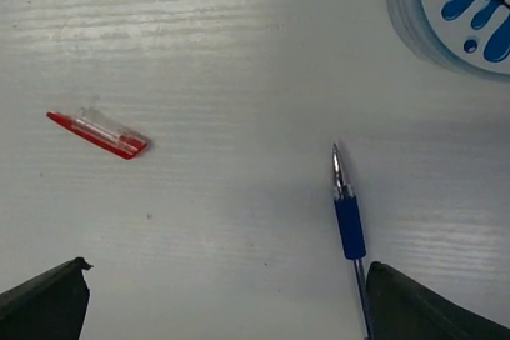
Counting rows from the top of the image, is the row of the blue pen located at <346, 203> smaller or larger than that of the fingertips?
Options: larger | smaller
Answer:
smaller
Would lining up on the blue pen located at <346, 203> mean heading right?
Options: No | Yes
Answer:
Yes
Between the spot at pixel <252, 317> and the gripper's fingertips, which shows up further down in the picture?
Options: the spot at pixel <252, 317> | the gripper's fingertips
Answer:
the spot at pixel <252, 317>
